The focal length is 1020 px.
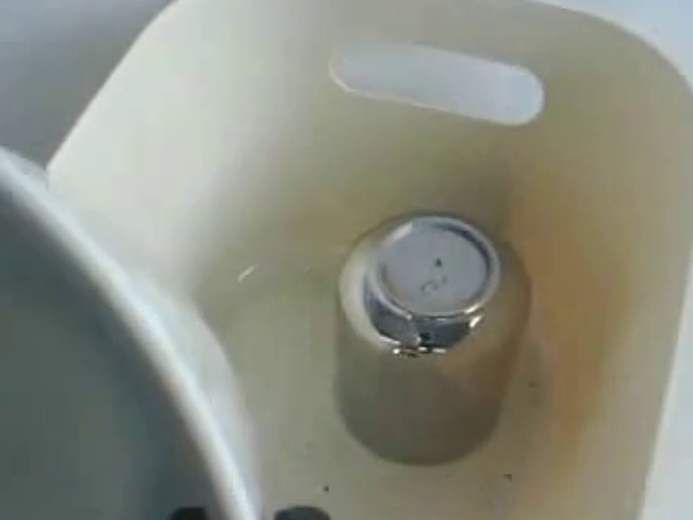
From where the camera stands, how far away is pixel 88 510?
13.7 centimetres

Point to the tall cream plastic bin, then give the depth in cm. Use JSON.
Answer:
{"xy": [621, 362], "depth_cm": 30.3}

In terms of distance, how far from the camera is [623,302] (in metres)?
0.323

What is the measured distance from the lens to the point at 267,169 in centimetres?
40.7

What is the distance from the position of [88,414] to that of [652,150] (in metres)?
0.235

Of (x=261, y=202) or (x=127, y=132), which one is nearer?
(x=127, y=132)

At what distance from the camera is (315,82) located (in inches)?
15.00

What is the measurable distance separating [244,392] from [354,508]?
0.215ft

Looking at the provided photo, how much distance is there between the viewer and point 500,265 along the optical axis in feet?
1.149

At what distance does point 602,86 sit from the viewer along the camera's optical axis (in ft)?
1.118

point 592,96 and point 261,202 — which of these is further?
point 261,202

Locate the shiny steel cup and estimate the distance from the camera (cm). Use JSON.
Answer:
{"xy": [429, 290], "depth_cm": 34.1}

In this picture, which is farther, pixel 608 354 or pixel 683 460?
pixel 683 460

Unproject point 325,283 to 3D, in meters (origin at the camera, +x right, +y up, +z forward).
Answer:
(-0.009, -0.010, 0.439)

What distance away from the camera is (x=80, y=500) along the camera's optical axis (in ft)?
0.451

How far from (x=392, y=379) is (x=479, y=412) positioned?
4.1cm

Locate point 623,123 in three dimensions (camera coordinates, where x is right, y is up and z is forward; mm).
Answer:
(87, 43, 339)

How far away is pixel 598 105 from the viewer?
34.5 cm
